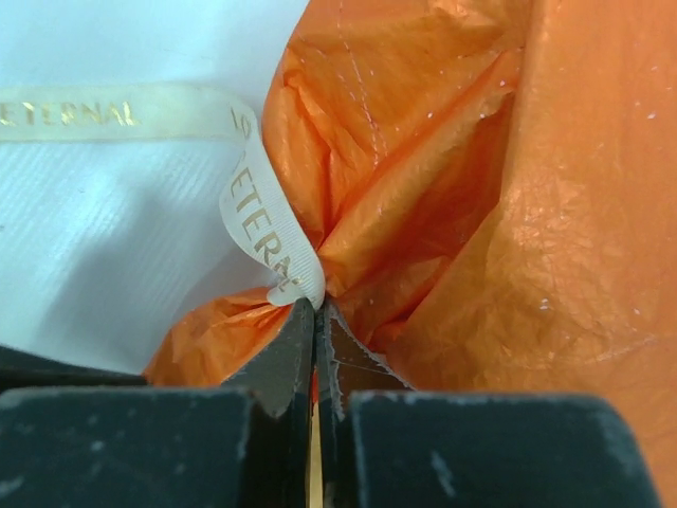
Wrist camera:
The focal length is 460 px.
Tell me how far into the scene the spot at pixel column 476, row 300 sits, measured from the camera. Answer: That's 15.8 cm.
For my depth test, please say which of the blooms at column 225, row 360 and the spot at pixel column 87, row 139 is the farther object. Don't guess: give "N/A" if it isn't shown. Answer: N/A
Is the spot at pixel column 130, row 104 or is the spot at pixel column 543, row 24 the farther one from the camera? Answer: It's the spot at pixel column 130, row 104.
Find a cream printed ribbon. Give the pixel, then the depth in cm. Don't guess: give "N/A" if it isn't shown. Answer: column 260, row 217, 14.6 cm
